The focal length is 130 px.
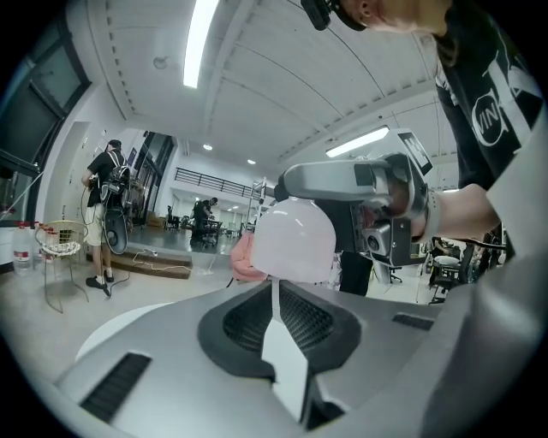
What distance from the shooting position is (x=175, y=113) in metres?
1.73

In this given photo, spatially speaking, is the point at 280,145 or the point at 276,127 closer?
the point at 276,127

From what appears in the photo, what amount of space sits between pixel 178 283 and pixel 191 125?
300.6 cm

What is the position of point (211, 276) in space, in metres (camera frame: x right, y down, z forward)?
(-1.101, 1.032, 2.052)

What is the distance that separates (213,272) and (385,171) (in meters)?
2.72

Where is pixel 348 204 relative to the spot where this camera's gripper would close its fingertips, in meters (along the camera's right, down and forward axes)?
(0.082, -0.070, 0.035)

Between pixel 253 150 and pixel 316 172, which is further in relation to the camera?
pixel 253 150

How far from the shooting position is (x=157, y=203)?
191.16 inches

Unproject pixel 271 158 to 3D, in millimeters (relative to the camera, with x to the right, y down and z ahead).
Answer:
(-89, -1643, 3352)

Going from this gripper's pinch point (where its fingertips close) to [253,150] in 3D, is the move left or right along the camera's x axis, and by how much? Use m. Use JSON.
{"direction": "left", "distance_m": 0.552}

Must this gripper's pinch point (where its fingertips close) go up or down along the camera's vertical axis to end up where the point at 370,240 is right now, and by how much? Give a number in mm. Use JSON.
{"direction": "up", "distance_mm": 29}

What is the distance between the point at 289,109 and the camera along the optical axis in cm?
173.4

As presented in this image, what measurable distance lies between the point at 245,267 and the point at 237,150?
2861 mm

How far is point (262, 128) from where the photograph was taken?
7.456 ft

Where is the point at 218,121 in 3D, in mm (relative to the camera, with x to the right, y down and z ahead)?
(-1109, -1940, 2122)

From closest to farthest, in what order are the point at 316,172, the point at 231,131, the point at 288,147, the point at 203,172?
the point at 316,172
the point at 231,131
the point at 288,147
the point at 203,172

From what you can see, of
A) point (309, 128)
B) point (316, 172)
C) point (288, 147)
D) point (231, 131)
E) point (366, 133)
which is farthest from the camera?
point (288, 147)

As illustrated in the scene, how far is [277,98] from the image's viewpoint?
1.55m

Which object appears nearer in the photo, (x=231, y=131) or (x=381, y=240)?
(x=381, y=240)

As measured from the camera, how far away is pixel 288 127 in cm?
213.6

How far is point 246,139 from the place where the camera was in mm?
2663

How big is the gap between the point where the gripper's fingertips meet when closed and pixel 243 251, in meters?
2.06

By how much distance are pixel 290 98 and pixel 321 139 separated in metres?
0.94

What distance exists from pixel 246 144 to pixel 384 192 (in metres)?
3.33

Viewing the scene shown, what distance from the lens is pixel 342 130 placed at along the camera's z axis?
1770 millimetres

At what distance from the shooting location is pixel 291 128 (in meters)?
2.18

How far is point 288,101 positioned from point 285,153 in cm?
146.4
